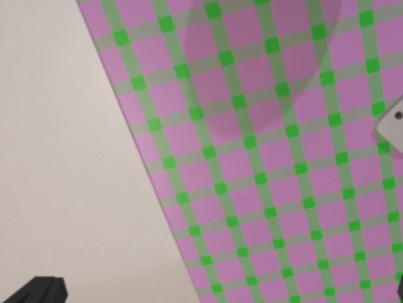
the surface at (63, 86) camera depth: 46.3 inches
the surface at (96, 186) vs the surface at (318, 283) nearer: the surface at (318, 283)
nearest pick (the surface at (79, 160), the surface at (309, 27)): the surface at (309, 27)
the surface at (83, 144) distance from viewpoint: 48.9 inches
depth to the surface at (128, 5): 6.9 inches
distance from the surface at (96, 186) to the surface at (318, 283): 44.7 inches
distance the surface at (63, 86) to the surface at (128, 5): 41.9 inches
